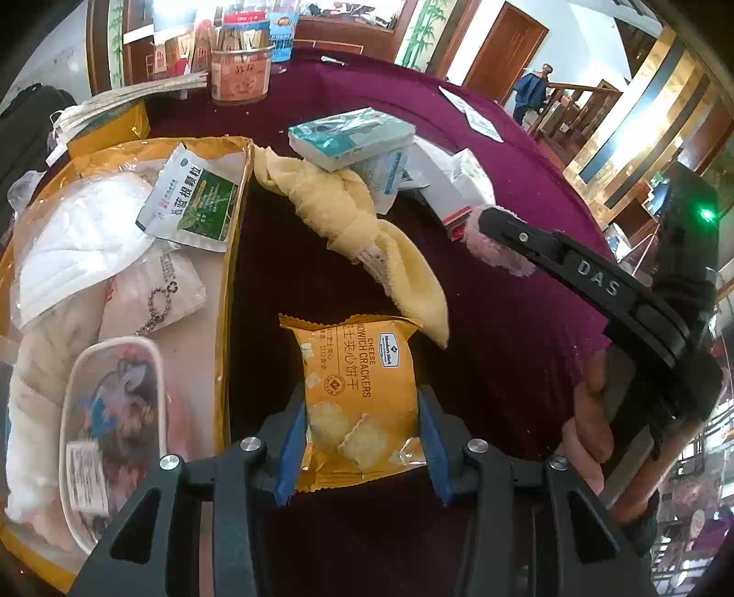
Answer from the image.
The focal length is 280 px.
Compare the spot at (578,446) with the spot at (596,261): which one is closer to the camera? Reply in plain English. Closer: the spot at (596,261)
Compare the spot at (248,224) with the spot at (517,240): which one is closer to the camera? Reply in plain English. Closer: the spot at (517,240)
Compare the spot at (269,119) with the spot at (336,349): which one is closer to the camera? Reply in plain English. Closer: the spot at (336,349)
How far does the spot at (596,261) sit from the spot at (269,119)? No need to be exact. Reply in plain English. Roughly 33 cm.
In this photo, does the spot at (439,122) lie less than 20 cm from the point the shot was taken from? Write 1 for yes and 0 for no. 0
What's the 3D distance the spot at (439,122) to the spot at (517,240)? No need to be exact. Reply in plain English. Somewhere around 35 cm.
